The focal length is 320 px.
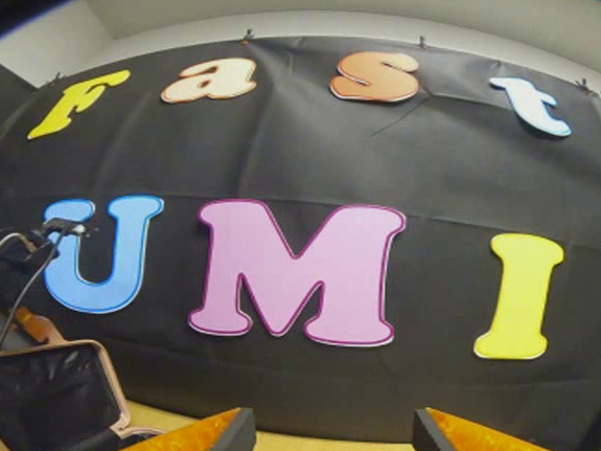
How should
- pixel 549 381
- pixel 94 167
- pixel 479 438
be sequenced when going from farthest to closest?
pixel 94 167
pixel 549 381
pixel 479 438

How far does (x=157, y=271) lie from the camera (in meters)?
0.594

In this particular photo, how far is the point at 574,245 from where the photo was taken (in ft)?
1.571

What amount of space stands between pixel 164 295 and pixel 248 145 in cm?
37.4

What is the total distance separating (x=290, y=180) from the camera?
58.2cm

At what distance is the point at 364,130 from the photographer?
0.589 meters

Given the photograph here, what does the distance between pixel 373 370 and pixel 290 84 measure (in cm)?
70.4

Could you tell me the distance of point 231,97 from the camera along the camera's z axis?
64.6 centimetres

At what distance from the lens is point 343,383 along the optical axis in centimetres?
50.5

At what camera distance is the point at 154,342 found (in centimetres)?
57.5

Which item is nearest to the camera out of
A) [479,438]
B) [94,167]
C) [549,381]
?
[479,438]

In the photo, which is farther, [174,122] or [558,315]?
[174,122]

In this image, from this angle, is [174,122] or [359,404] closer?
[359,404]

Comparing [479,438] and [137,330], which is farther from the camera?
[137,330]

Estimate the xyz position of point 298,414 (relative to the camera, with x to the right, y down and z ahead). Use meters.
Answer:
(-0.012, 0.410, 0.512)

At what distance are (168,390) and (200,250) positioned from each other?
0.358 meters

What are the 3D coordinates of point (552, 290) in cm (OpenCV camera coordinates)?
(50.3, 10.7, 47.0)

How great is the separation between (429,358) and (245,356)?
0.343 m

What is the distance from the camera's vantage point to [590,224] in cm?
48.0

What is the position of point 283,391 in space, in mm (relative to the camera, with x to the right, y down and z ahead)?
(-38, 349, 520)

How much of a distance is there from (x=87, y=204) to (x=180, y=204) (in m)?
0.273

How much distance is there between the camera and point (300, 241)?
554mm

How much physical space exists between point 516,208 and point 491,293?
203 mm
